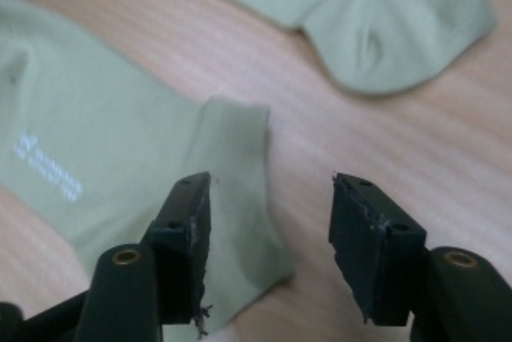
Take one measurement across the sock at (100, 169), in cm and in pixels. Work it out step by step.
Actual size ≈ 8.2 cm
Edge pixels: (67, 238), (146, 74)
Size in the image = √((146 - 67)² + (238 - 74)²) = 182 px
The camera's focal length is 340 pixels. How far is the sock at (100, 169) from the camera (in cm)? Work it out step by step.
Distance from the camera = focal length · actual size / size in the image = 340 · 8.2 / 182 = 15.3 cm
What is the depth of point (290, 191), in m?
0.137
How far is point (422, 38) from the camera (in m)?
0.151
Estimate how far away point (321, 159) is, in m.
0.139
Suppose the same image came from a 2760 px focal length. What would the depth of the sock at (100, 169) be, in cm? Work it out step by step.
Distance from the camera = focal length · actual size / size in the image = 2760 · 8.2 / 182 = 124.4 cm
